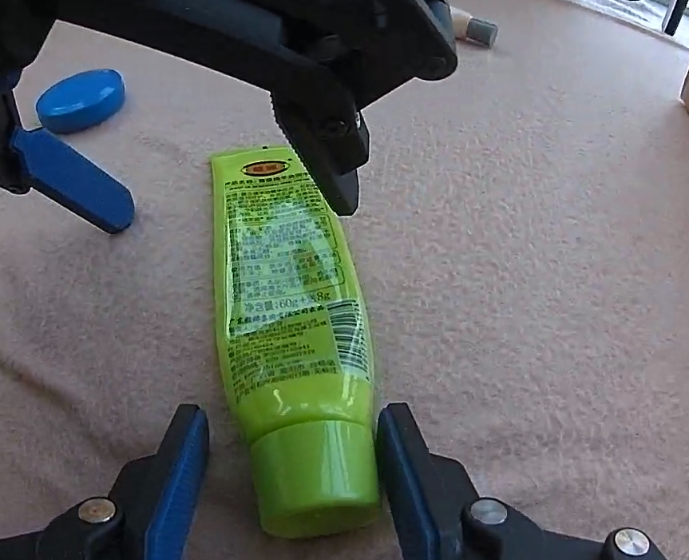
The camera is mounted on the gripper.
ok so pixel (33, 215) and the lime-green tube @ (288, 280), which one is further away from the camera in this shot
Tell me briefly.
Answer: As for pixel (33, 215) and the lime-green tube @ (288, 280), the farther away is pixel (33, 215).
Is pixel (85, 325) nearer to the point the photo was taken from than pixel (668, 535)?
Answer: no
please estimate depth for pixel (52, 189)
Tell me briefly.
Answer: The depth of pixel (52, 189) is 13.3 centimetres.
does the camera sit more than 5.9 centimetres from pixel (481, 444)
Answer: yes
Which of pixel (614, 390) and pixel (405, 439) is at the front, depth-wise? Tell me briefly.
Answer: Depth-wise, of pixel (614, 390) and pixel (405, 439), the nearer is pixel (405, 439).
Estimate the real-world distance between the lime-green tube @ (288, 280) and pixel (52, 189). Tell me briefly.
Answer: Straight-line distance, the lime-green tube @ (288, 280) to pixel (52, 189): 8.1 centimetres.
